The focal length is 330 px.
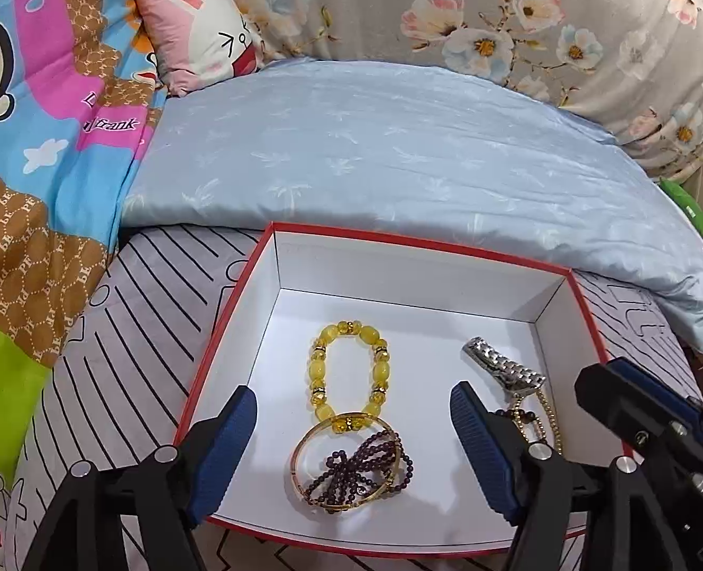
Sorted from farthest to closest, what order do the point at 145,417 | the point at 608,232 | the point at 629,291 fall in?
the point at 608,232
the point at 629,291
the point at 145,417

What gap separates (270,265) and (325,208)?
8.8 cm

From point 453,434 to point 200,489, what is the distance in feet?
0.538

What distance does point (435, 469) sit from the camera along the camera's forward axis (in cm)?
16.6

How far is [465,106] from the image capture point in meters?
0.649

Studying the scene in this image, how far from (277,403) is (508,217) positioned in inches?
11.06

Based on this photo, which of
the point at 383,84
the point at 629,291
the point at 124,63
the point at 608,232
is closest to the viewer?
the point at 629,291

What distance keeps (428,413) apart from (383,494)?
0.061 meters

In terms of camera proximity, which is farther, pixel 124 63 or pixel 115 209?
pixel 124 63

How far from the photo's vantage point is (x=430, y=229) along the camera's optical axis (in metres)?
0.286

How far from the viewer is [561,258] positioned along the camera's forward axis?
296 millimetres

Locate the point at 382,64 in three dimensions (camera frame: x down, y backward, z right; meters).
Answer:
(-0.664, -0.810, 0.091)

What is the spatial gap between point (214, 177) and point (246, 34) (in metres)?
0.705

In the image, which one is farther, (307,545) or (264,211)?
(264,211)

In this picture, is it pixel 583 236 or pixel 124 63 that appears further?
pixel 124 63

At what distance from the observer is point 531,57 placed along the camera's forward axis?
71.2 centimetres

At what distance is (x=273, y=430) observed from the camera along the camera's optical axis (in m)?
0.178

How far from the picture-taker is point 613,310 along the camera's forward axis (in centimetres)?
27.3

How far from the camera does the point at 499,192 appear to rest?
34.4 cm

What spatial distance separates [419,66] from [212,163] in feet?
2.646

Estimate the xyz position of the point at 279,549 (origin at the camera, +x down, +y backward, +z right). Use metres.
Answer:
(0.140, -0.128, -0.039)

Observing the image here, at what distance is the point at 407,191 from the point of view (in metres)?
0.316

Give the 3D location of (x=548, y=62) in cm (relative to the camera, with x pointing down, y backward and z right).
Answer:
(-71.2, -70.3, 61.7)
